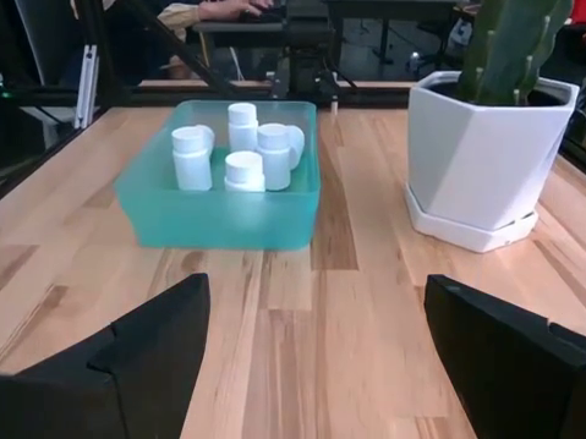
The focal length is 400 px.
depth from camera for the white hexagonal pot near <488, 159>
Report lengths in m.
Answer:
The white hexagonal pot near <488, 159> sits about 0.330 m away.
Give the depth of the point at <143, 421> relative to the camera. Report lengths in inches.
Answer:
Roughly 2.6 in.
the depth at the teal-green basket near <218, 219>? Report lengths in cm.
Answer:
35.9 cm, roughly.
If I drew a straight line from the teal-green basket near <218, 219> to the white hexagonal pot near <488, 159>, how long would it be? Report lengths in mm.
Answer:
Roughly 236 mm in a straight line.
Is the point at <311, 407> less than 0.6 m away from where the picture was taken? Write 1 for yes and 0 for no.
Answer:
1
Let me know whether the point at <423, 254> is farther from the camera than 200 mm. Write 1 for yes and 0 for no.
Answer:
1
